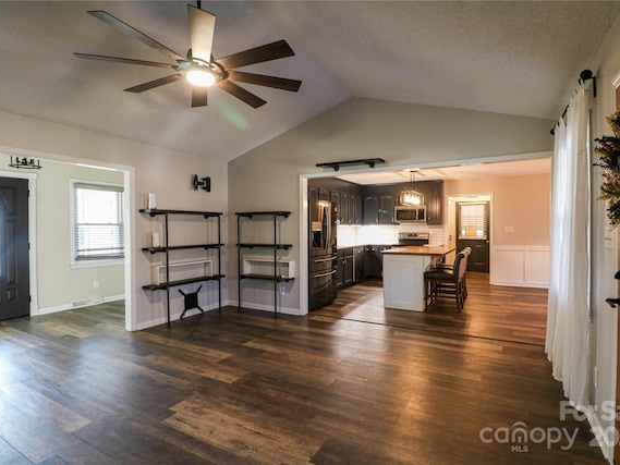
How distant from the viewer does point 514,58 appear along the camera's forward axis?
233 centimetres

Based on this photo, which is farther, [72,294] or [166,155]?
[72,294]

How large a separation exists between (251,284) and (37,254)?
3339 millimetres

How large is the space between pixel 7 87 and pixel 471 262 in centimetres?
945

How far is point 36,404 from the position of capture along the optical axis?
8.74 ft

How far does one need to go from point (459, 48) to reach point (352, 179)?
16.8ft

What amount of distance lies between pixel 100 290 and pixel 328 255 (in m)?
4.15

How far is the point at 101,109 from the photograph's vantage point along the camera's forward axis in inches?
146

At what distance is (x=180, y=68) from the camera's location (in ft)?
7.58

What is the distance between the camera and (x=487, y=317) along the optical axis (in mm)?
4742

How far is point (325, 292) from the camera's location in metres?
5.70

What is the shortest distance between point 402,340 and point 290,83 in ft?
9.88

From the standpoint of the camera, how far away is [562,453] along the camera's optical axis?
6.35 ft

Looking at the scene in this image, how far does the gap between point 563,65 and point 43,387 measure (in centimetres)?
484

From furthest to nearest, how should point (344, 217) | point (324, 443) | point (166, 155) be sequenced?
1. point (344, 217)
2. point (166, 155)
3. point (324, 443)

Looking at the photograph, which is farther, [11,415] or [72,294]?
[72,294]

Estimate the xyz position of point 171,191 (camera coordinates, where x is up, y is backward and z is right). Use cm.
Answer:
(60, -496, -201)

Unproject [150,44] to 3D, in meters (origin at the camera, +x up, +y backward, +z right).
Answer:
(1.18, -2.13, -0.99)

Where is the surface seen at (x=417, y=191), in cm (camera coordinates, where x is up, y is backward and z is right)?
(101, -805, 265)

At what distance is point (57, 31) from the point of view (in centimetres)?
265

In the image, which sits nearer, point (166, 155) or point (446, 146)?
point (446, 146)

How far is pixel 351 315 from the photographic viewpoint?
5059 mm

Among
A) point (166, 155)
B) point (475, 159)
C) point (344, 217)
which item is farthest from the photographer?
point (344, 217)
